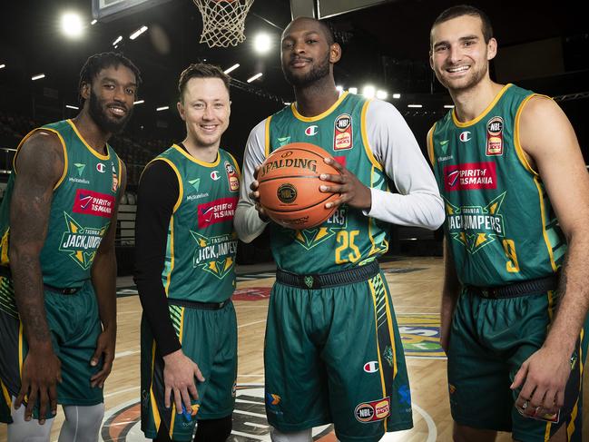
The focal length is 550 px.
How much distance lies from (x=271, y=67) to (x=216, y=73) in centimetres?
1321

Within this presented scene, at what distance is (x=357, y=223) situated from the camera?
1825 mm

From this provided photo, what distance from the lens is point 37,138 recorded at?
7.02ft

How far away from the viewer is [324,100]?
1.91 m

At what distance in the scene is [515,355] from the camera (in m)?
1.81

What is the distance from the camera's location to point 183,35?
12.1 meters

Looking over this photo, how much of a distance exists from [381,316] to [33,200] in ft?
4.40

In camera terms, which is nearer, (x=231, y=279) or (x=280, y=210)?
(x=280, y=210)

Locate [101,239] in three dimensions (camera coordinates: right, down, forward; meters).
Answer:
(-0.84, 0.08, 2.37)

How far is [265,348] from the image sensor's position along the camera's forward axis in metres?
1.92

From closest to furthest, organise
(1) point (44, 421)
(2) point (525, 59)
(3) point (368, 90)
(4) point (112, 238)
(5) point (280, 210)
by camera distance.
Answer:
(5) point (280, 210) < (1) point (44, 421) < (4) point (112, 238) < (2) point (525, 59) < (3) point (368, 90)

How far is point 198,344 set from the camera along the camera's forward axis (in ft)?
6.86

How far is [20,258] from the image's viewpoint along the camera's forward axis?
2.01 metres

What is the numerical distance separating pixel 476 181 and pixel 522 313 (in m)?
0.48

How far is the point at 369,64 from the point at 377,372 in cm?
1357

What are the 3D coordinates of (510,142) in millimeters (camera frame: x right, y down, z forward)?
(736, -269, 1862)

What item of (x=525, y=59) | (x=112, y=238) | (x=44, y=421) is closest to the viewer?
(x=44, y=421)

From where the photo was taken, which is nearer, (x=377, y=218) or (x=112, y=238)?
(x=377, y=218)

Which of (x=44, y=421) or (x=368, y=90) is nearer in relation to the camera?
(x=44, y=421)

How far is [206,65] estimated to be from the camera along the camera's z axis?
92.9 inches

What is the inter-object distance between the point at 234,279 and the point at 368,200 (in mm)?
890

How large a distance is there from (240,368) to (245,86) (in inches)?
443

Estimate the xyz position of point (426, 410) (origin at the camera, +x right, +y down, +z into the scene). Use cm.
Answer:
(84, 121, 349)
